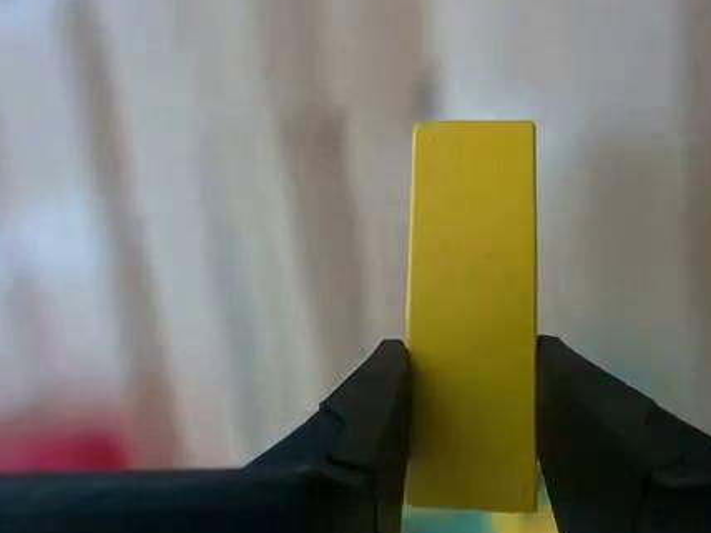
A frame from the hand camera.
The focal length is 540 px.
camera distance point 661,346 minus point 585,400: 11.6 centimeters
sensor-to-point 628,92 distance: 18.0 centimeters
point 356,208 distance from viewpoint: 24.0 centimeters
point 460,228 depth (from camera): 10.0 centimeters
point 492,317 distance from lens: 9.6 centimeters
camera range to point 148,442: 33.8 centimeters
